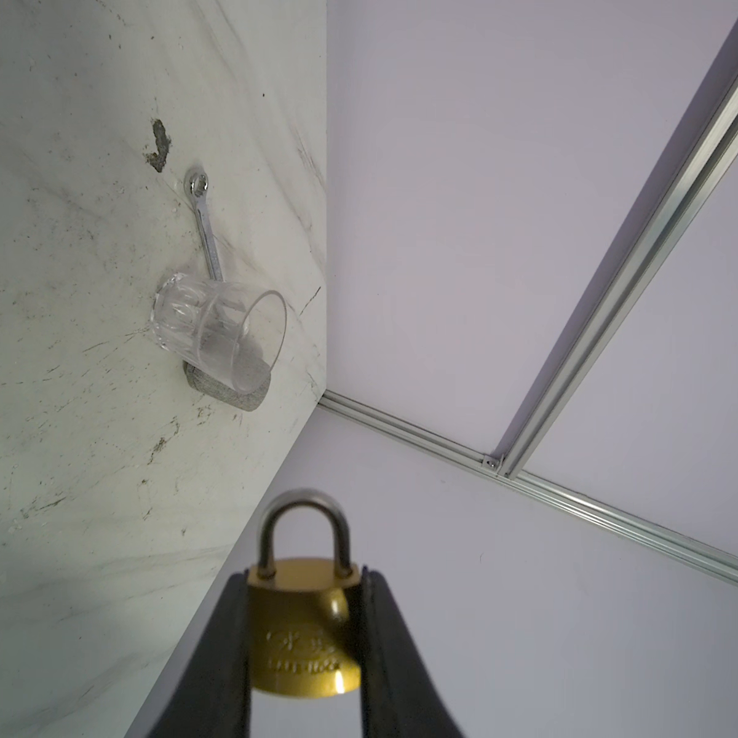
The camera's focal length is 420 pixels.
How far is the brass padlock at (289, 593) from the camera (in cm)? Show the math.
Physical size ≈ 2.2 cm
Edges: (248, 593), (359, 593)
Apparent size = 359 - 248 = 111 px
Depth = focal length × physical size / apparent size = 420 × 2.2 / 111 = 8.3 cm
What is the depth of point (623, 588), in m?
0.68
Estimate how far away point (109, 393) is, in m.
0.33
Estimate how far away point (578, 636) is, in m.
0.65
